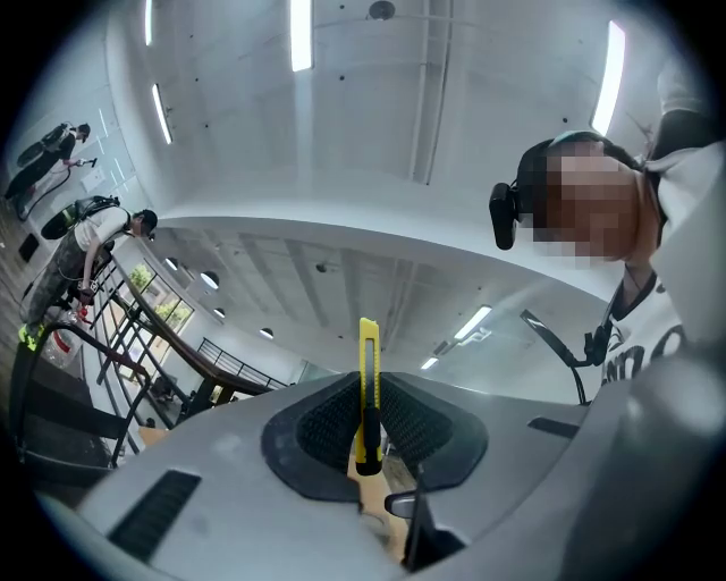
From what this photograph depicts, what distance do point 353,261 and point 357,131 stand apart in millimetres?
2311

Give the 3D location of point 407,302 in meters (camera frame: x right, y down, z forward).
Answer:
(0.939, 0.277, 3.859)

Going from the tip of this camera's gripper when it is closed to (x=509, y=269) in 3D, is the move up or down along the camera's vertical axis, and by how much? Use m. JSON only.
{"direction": "up", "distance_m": 0.206}

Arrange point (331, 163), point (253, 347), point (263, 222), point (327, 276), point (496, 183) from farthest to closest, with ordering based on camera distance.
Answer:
point (253, 347) > point (327, 276) > point (331, 163) > point (496, 183) > point (263, 222)

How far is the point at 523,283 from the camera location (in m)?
1.071

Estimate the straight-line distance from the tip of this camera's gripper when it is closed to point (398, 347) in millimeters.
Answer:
6052

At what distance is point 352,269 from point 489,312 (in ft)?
9.122

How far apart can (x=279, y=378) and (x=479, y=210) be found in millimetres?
7719

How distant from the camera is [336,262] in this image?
373.6 cm

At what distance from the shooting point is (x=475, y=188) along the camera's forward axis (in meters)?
1.767

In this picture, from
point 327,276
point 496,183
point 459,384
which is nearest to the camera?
point 496,183

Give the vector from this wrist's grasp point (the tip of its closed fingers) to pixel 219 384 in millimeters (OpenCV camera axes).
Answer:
(-733, 410, 521)

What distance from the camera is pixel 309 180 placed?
2.038 meters

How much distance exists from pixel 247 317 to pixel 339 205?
8.361 m

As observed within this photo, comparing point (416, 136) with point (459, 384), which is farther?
point (459, 384)

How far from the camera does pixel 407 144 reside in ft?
5.615

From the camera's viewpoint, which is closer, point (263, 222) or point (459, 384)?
point (263, 222)

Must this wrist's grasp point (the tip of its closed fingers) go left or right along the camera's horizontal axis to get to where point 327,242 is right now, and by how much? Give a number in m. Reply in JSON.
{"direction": "left", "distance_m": 0.335}

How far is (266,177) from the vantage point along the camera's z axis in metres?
2.392

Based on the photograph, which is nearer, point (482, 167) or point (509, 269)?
point (509, 269)

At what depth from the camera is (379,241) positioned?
123.9 centimetres

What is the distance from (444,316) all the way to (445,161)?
125.90 inches

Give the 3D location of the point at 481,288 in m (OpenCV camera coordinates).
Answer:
(2.140, -0.028, 2.863)

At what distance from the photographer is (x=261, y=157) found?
2273 mm

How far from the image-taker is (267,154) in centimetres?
223.3

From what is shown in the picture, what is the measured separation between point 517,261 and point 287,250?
4.265 metres

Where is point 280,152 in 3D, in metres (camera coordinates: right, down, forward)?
(-1.390, -2.233, 2.171)
